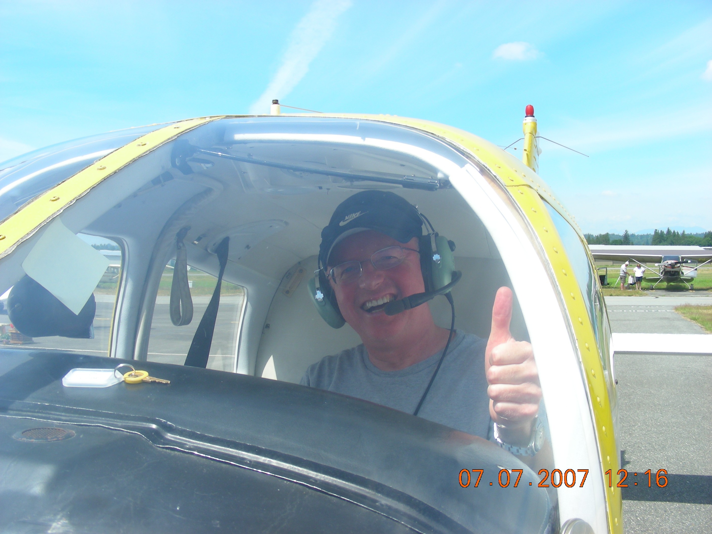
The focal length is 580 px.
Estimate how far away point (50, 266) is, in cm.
57.8
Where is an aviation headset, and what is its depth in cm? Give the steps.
Position in the image: (392, 226)
Opposite edges: (319, 256), (453, 243)
Size in pixels = sqrt((453 - 319)^2 + (256 - 243)^2) = 135 px
Physical size: about 22.0 cm
Distance = focal length * physical size / size in pixels = 580 * 22.0 / 135 = 94.5 cm
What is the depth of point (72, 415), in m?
0.561
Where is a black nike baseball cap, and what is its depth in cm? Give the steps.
Position in the image: (371, 218)
Opposite edges: (321, 230), (416, 209)
Size in pixels = sqrt((416 - 321)^2 + (230 - 209)^2) = 97 px
Physical size: about 15.7 cm
Distance = focal length * physical size / size in pixels = 580 * 15.7 / 97 = 93.9 cm
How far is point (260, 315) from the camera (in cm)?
139.1
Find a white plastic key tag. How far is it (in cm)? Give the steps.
Position in the image: (91, 378)
Opposite edges: (62, 379), (123, 377)
Size in pixels = sqrt((123 - 62)^2 + (379 - 377)^2) = 61 px
Physical size: about 6.4 cm
Distance = focal length * physical size / size in pixels = 580 * 6.4 / 61 = 60.9 cm
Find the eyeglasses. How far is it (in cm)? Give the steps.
Position in the image: (376, 261)
Opposite edges: (331, 277), (414, 248)
Size in pixels = sqrt((414 - 331)^2 + (277 - 248)^2) = 88 px
Physical size: about 14.4 cm
Distance = focal length * physical size / size in pixels = 580 * 14.4 / 88 = 94.9 cm
